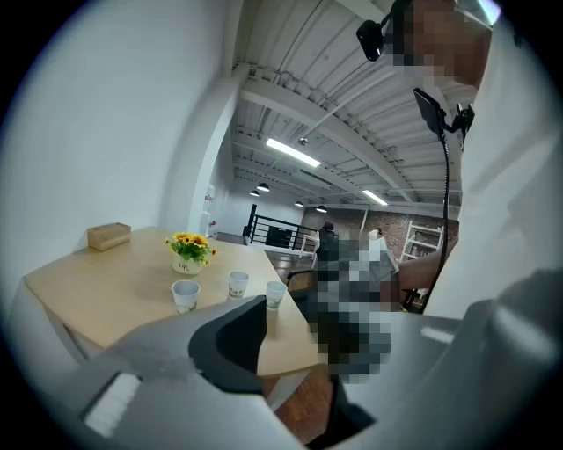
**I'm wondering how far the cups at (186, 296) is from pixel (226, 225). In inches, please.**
214.2 in

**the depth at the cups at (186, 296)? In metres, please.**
0.261 m

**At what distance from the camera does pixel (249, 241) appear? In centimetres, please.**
392.0 cm

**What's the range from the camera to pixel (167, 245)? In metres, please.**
0.645 m

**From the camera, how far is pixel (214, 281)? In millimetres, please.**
494 mm

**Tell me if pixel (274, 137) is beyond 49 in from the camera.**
Yes

